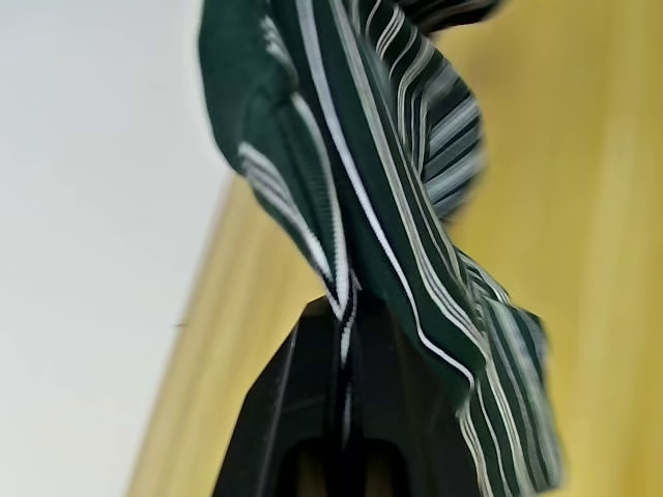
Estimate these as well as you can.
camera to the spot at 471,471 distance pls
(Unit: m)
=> approximately 0.050m
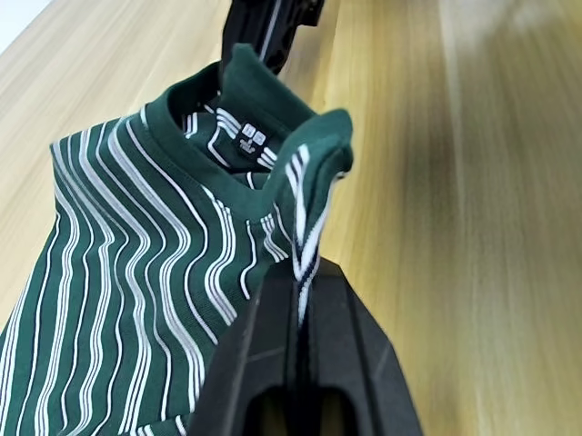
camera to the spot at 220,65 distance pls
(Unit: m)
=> approximately 0.166m
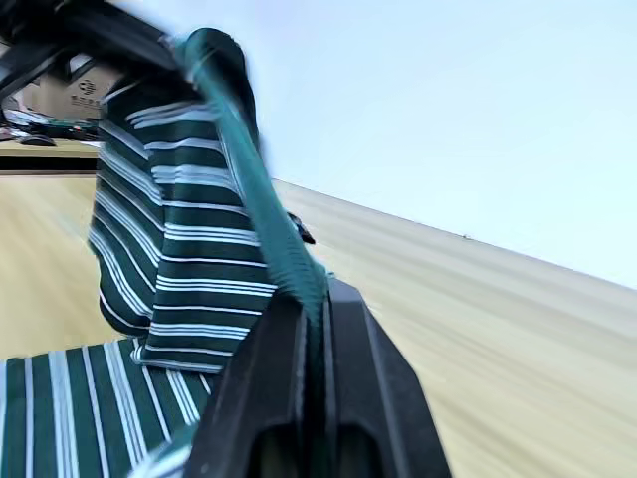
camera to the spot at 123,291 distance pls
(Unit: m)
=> approximately 0.207m
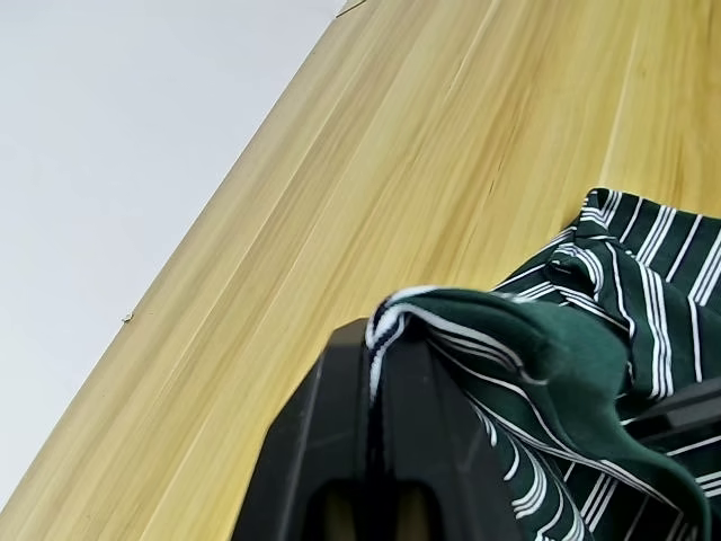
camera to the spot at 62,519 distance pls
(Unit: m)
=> approximately 0.441m
